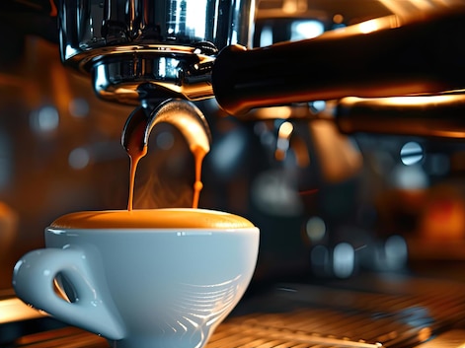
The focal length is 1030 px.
**Straight-line distance, the spot at pixel (98, 282) to the portafilter spout at (180, 122)? A rough figure will do. Use a full sentence.**
In the real scene, the spot at pixel (98, 282) and the portafilter spout at (180, 122) are separated by 9 centimetres, point to point.

**How far does the camera sit from the spot at pixel (98, 282)? A rough figure will do. Use a full sentence.**
The camera sees the spot at pixel (98, 282) at a depth of 34 centimetres.

**Do you think the portafilter spout at (180, 122) or the white ceramic cup at (141, 285) is closer to the camera? Use a full sentence.**
Between the portafilter spout at (180, 122) and the white ceramic cup at (141, 285), the one more in the foreground is the white ceramic cup.

**For this image, is the cup handle at (80, 280) less than 80 centimetres away from the camera? Yes or no?**
yes

**What distance separates the cup handle at (80, 280) from the white ceramic cup at (141, 285)? A rough figure will do. Use a full sentence.**
distance from the cup handle at (80, 280) to the white ceramic cup at (141, 285) is roughly 2 centimetres

**Less than 80 centimetres between the lens and the spot at pixel (122, 275)? Yes or no?**
yes

**How far is the spot at pixel (122, 275) away from the spot at pixel (40, 151)? A rough figure will do. Use a full sentence.**
The distance of the spot at pixel (122, 275) from the spot at pixel (40, 151) is about 11 centimetres.

**does the camera sit more than 59 centimetres from the spot at pixel (198, 278)
Yes or no?**
no

